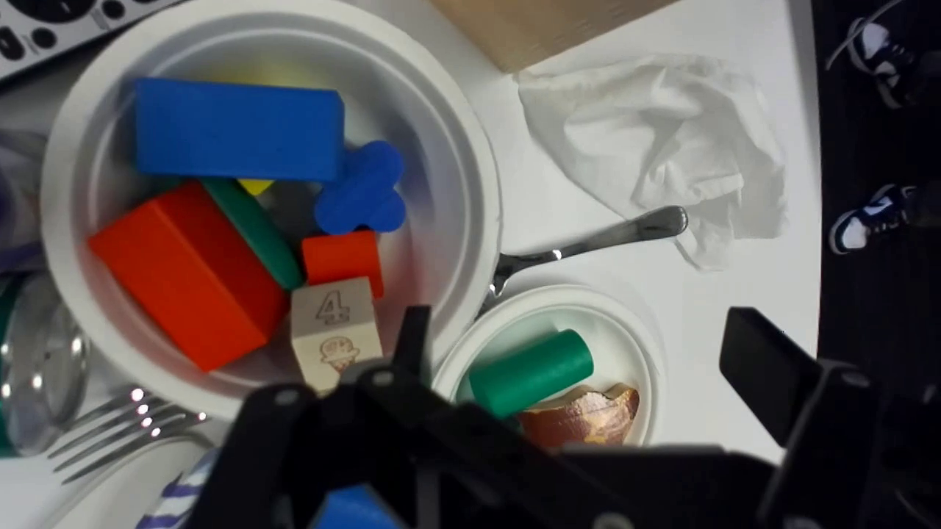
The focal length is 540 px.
the crumpled napkin/the white bowl farther from lens: crumpled napkin
the red block @ column 188, row 271 real-world length (centimeters): 5.9
closer to camera (the white plate vs the red block @ column 188, row 271): red block
